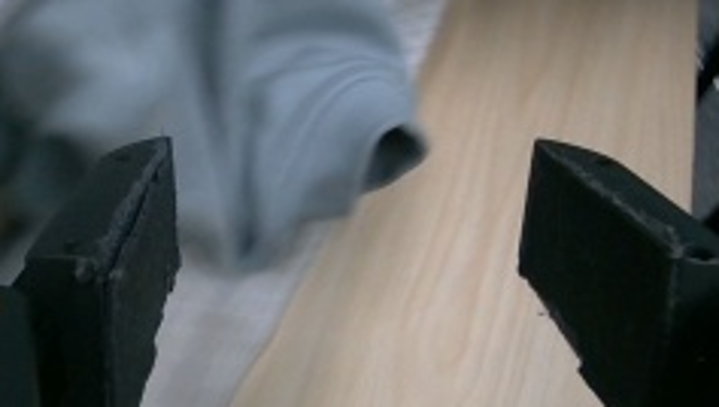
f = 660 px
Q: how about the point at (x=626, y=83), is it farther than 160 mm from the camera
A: yes
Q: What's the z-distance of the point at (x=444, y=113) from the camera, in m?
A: Depth: 0.23 m.
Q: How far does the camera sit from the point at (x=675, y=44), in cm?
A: About 28 cm from the camera.
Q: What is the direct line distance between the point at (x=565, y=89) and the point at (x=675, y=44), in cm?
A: It comes to 7 cm.
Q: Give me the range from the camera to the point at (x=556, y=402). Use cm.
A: Depth: 19 cm.
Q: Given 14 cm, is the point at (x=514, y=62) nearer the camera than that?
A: no
